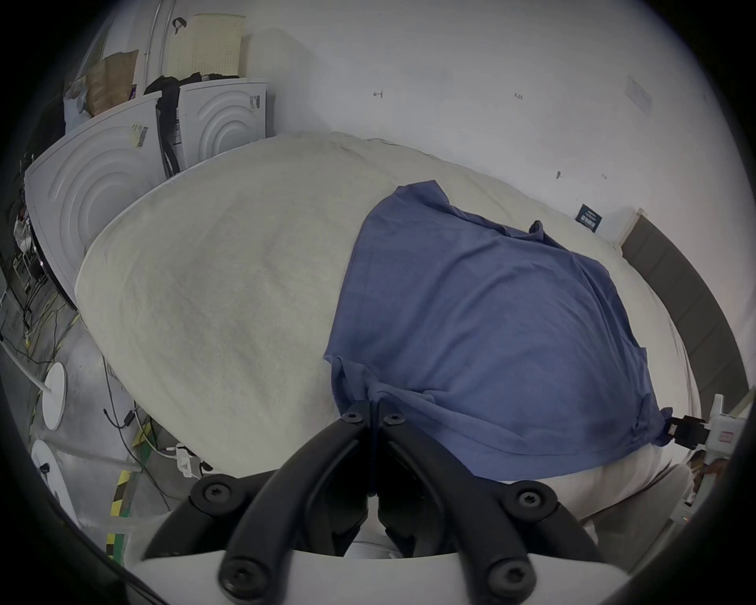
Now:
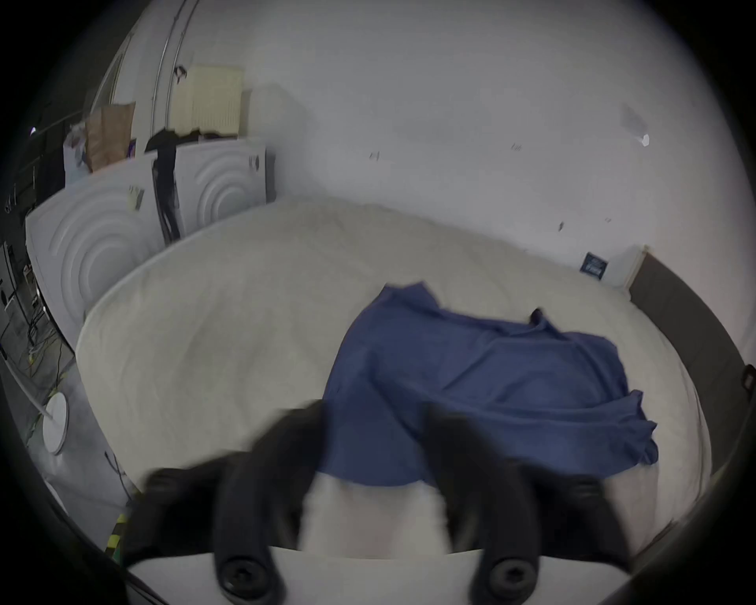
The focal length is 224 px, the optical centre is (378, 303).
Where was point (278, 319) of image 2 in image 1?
[300, 206]
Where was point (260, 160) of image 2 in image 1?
[261, 101]
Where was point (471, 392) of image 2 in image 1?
[483, 266]
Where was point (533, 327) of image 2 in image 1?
[533, 233]
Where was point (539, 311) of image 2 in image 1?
[537, 223]
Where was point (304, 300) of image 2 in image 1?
[323, 194]
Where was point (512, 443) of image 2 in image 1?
[525, 312]
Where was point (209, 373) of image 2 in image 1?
[231, 247]
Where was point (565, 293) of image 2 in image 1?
[560, 229]
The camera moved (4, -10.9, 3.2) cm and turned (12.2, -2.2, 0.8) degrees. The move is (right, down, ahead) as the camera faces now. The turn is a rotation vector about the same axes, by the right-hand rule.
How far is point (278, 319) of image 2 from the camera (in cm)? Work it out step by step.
Match in image 1: (300, 206)
Lens distortion: too large to triangulate
Depth ≈ 33.1 cm
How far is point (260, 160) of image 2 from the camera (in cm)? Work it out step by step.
Match in image 1: (261, 101)
Lens distortion: too large to triangulate
Depth ≈ 91.8 cm
